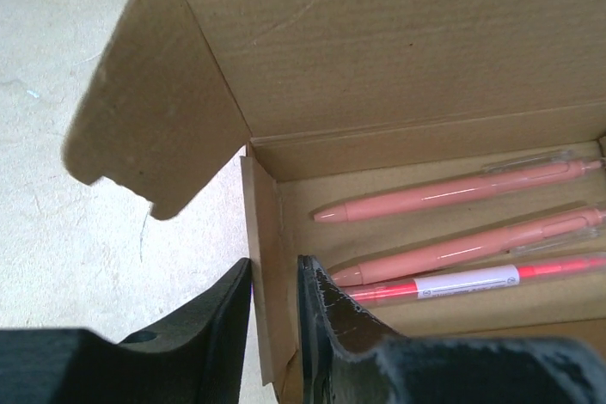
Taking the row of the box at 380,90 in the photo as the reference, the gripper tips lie below it.
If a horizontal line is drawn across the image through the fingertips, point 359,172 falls above it.
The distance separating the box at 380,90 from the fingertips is 2.9 inches.
